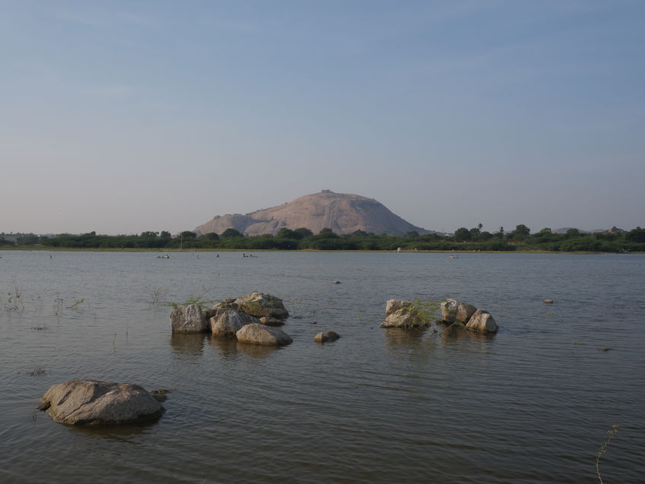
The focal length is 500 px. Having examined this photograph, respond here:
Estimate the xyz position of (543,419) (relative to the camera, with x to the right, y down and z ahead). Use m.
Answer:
(5.32, 4.30, 12.07)

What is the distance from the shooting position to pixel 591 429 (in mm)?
11555

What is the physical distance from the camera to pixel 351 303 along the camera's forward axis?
36.8 metres

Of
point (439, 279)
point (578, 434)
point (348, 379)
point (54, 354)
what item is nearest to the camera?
point (578, 434)

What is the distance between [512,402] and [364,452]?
5212 millimetres

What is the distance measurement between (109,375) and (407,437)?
9841 mm

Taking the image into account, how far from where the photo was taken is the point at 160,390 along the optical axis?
45.6 ft

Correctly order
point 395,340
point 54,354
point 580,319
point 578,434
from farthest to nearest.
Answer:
point 580,319, point 395,340, point 54,354, point 578,434

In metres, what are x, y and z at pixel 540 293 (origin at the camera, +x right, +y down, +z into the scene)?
(19.47, 4.62, 44.64)

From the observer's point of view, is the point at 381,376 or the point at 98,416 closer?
the point at 98,416

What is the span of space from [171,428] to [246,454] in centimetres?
228

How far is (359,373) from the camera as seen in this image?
53.7 feet

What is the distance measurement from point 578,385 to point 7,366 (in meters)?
18.1

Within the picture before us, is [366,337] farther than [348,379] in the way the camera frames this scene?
Yes

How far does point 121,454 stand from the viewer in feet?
33.4

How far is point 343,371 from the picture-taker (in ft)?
54.6

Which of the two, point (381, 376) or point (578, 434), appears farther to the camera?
point (381, 376)

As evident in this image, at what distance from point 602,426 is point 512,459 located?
10.9 feet

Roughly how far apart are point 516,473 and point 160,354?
45.0 feet

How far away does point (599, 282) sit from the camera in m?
57.7

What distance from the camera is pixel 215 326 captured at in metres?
22.8

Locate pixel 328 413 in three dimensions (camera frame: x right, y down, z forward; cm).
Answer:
(16, 425, 1250)

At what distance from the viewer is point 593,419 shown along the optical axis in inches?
481
